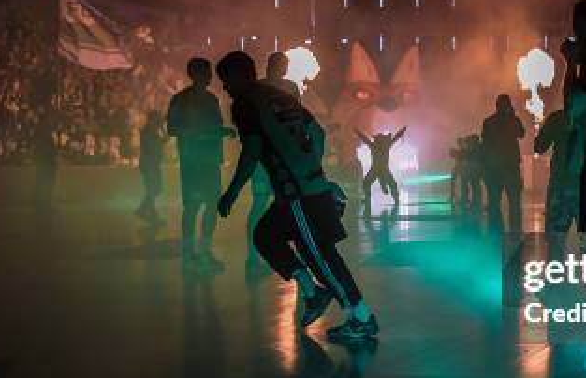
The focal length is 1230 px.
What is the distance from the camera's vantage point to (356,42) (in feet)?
122

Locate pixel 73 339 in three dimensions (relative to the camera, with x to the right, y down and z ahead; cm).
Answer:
(-130, 90, 747)

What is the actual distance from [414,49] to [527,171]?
12.4 metres

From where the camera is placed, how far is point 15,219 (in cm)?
1696

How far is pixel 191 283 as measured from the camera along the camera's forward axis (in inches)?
399

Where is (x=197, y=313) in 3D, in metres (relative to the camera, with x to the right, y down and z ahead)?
(-0.65, 0.85, 8.50)

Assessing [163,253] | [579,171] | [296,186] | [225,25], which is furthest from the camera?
[225,25]

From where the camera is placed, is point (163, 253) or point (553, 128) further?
point (163, 253)

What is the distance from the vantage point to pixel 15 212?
58.8 ft

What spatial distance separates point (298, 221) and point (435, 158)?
92.1 feet

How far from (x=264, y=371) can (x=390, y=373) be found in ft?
2.15

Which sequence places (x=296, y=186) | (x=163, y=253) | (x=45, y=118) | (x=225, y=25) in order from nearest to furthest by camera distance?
(x=296, y=186), (x=163, y=253), (x=45, y=118), (x=225, y=25)

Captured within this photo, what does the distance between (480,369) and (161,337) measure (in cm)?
210

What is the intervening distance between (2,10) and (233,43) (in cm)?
1110

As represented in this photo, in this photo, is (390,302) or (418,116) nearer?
(390,302)

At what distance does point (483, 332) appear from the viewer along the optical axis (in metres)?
7.62

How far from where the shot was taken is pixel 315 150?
7611mm

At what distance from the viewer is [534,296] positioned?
9192mm

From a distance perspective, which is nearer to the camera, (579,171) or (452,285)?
(579,171)

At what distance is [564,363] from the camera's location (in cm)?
650

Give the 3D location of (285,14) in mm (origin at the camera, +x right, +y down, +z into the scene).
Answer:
(-211, -4989, 34994)

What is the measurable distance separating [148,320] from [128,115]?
14.8 metres

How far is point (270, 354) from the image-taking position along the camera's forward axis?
693 cm
